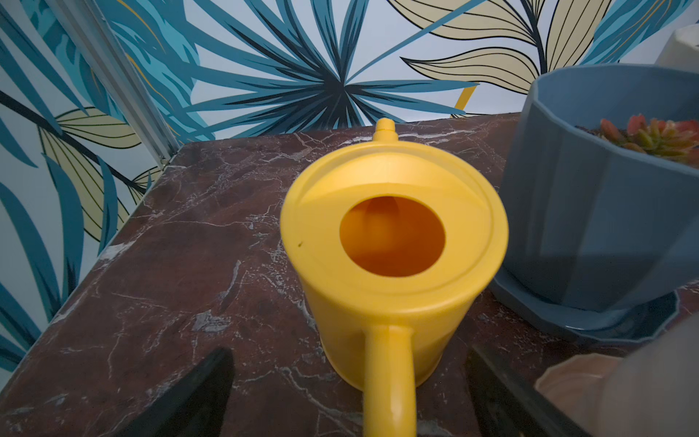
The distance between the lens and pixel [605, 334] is 165 mm.
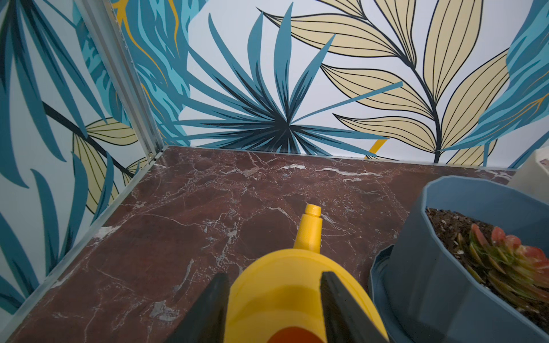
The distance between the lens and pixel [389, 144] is 417 mm.
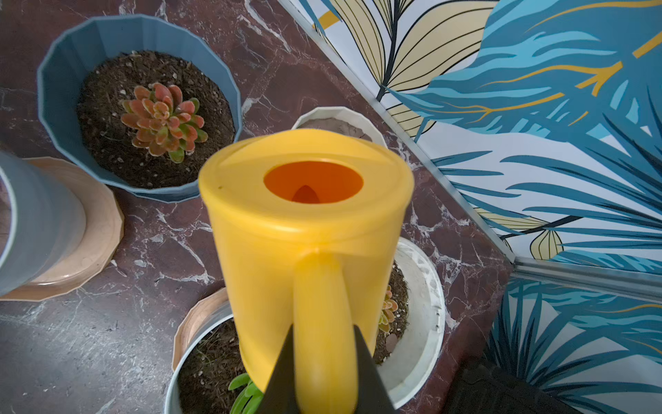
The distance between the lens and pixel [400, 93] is 411 mm.
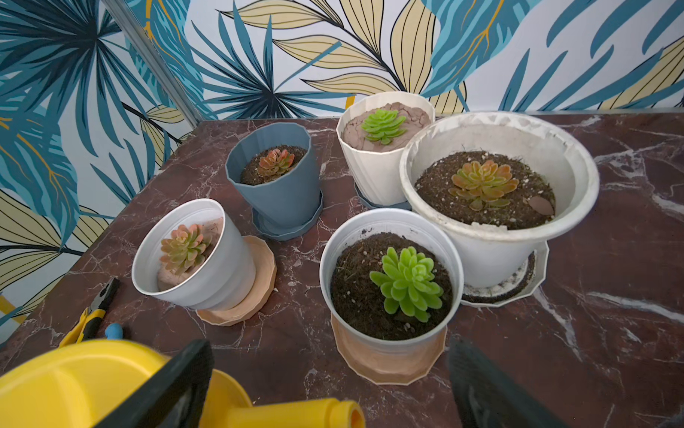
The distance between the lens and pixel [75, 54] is 507 mm.
